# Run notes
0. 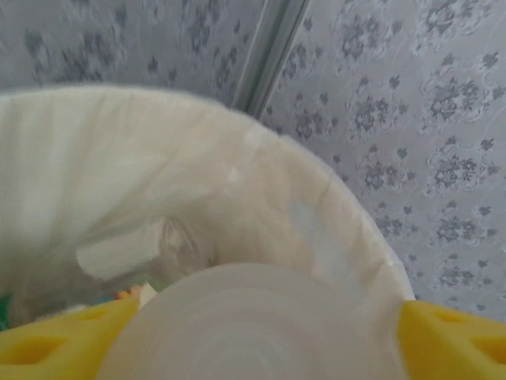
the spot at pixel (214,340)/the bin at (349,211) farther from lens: the bin at (349,211)
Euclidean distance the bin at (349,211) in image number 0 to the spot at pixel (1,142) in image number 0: 191 millimetres
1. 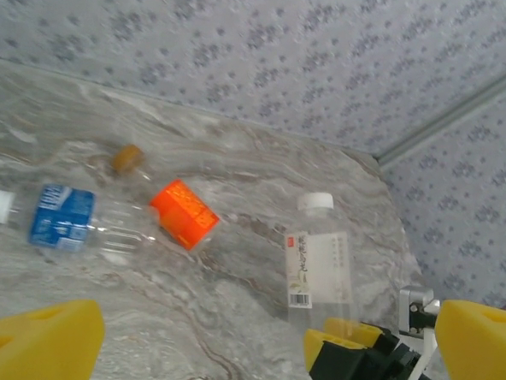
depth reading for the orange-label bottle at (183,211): 416 millimetres
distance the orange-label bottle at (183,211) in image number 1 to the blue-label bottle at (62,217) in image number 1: 133 millimetres
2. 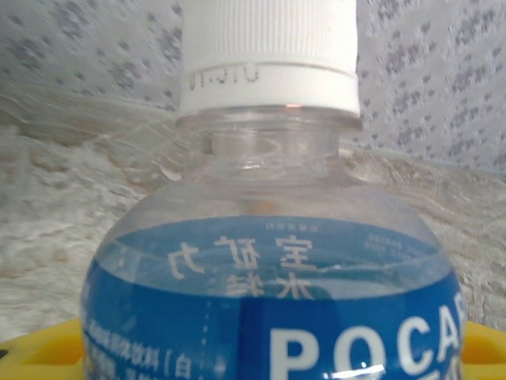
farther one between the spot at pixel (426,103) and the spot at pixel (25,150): the spot at pixel (426,103)
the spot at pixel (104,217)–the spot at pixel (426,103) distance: 484 millimetres
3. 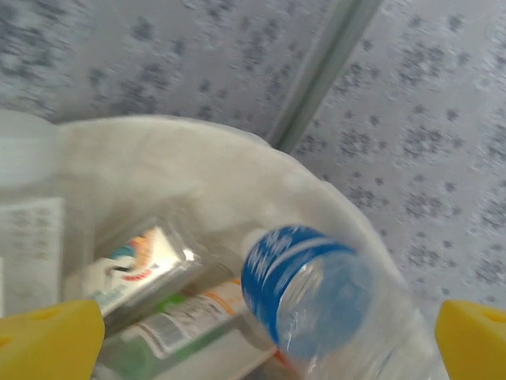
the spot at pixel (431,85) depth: 334 millimetres
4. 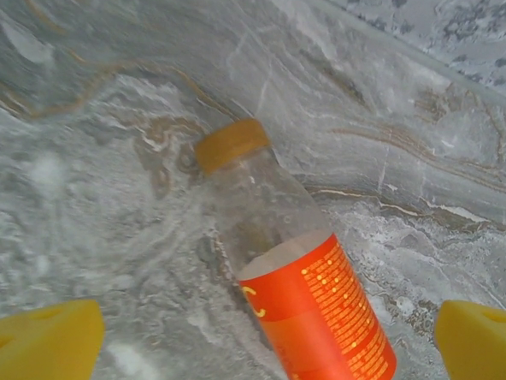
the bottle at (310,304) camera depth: 156 millimetres
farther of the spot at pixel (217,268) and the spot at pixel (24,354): the spot at pixel (217,268)
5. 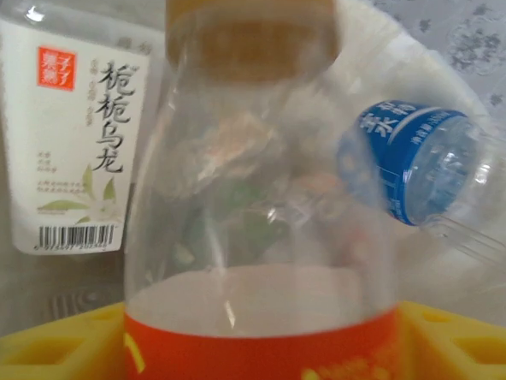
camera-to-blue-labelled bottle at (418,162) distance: 157 millimetres
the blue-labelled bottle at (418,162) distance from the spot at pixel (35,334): 158 millimetres
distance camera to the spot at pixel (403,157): 158 millimetres
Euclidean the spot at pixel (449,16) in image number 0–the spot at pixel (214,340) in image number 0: 352 millimetres
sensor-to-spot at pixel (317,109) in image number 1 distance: 686 millimetres
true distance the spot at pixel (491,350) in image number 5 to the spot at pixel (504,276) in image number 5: 127 millimetres
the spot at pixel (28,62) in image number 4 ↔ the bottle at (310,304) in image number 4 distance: 190 millimetres
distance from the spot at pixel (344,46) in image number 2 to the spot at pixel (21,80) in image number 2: 500 millimetres
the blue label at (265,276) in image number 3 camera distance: 181 millimetres
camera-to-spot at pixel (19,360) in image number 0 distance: 71 millimetres
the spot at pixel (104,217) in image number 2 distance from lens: 385 millimetres
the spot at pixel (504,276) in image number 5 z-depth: 166 millimetres
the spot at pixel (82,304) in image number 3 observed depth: 87 millimetres
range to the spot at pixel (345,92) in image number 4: 242 millimetres
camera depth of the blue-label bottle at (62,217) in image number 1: 324 millimetres
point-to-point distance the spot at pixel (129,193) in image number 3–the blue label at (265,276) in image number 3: 115 millimetres
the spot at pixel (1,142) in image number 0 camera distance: 176 millimetres
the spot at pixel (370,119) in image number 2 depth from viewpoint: 537 millimetres
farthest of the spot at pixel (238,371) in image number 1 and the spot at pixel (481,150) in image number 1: the spot at pixel (481,150) in image number 1
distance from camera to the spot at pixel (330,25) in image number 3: 341 millimetres
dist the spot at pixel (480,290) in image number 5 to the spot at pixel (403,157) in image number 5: 88 millimetres
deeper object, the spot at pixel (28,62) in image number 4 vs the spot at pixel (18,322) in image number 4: the spot at pixel (28,62) in image number 4
